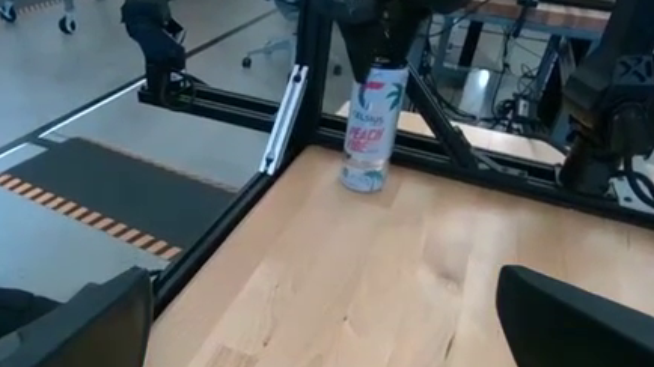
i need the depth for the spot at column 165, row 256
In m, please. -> roughly 1.536 m
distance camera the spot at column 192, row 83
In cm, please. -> roughly 75.3 cm
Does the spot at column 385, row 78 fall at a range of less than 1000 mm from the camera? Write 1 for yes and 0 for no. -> 1
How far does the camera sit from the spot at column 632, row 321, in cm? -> roughly 8.4 cm
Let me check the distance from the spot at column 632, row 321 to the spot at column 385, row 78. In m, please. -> roughly 0.467 m
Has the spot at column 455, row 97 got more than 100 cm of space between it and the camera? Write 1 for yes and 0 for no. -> 1
